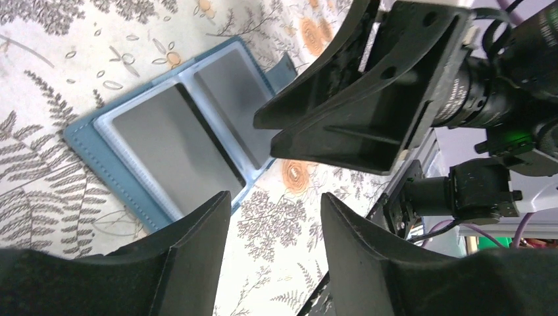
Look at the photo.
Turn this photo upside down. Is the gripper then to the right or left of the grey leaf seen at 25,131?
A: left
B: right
A: left

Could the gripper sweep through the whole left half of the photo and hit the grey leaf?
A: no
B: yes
B: yes

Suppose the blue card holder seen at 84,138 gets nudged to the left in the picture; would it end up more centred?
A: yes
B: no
B: no

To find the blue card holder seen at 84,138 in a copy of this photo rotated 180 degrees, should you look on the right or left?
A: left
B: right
B: right

